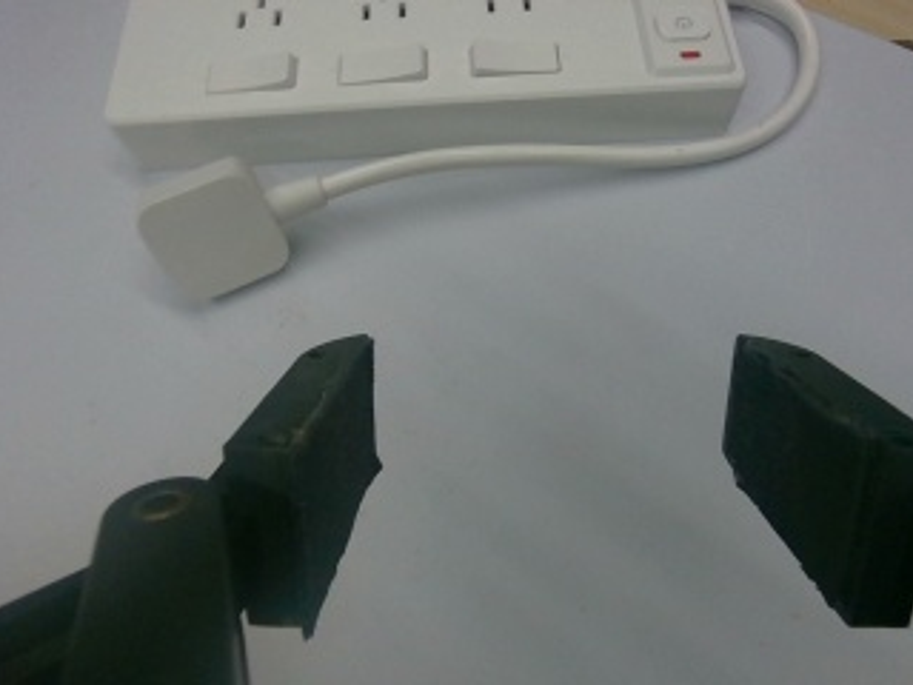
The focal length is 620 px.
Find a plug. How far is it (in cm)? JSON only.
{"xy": [212, 235], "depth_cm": 18.3}
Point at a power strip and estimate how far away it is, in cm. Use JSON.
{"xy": [255, 78], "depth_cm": 20.4}
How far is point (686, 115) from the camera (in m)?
0.213
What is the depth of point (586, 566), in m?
0.168
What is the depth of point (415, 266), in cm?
20.5
